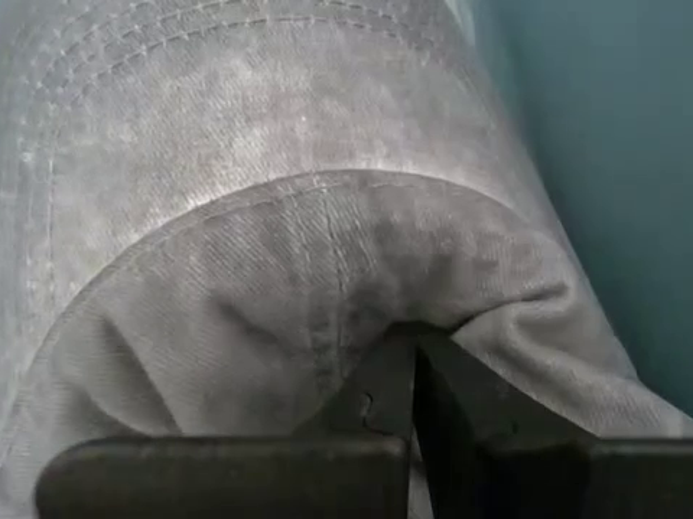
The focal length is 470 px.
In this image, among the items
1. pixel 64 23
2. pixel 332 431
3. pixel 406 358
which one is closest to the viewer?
pixel 332 431

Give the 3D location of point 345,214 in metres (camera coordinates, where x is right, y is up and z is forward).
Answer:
(0.000, 0.008, 0.086)

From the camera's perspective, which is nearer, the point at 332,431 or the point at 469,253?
the point at 332,431

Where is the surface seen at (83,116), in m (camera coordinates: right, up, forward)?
(-0.055, 0.030, 0.098)

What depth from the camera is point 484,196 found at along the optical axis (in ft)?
0.32

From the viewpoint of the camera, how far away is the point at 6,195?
10.4 cm

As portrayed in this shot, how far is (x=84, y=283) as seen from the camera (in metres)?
0.09

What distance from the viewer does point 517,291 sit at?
96mm

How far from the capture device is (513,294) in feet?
0.32

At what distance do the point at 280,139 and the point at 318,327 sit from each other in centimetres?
3.7

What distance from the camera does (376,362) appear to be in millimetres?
80

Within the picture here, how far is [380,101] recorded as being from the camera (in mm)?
96

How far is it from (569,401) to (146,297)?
83 mm

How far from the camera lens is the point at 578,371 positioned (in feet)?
0.30

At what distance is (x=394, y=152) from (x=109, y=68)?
62 mm

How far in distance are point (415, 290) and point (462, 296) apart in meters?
0.01

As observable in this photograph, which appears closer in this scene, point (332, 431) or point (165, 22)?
point (332, 431)

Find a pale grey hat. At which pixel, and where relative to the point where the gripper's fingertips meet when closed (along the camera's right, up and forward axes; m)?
[260,216], offset (-0.029, 0.027, -0.025)
